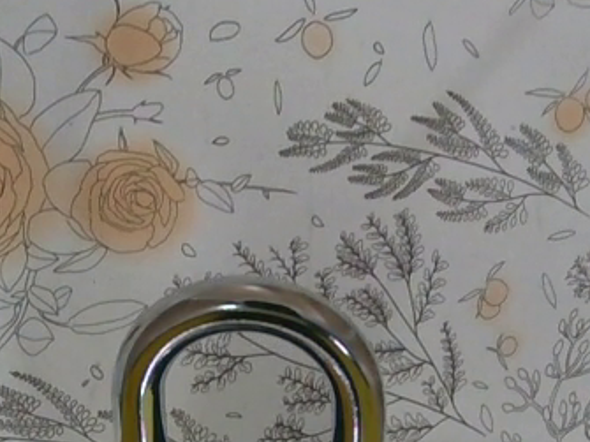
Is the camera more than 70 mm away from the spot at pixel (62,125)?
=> yes
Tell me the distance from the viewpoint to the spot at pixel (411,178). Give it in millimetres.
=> Maybe 205 mm.
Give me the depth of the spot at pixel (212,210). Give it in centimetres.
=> I'd estimate 18.2 cm.
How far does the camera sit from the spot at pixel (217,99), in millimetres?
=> 178 mm from the camera.
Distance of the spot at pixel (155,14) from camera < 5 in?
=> no
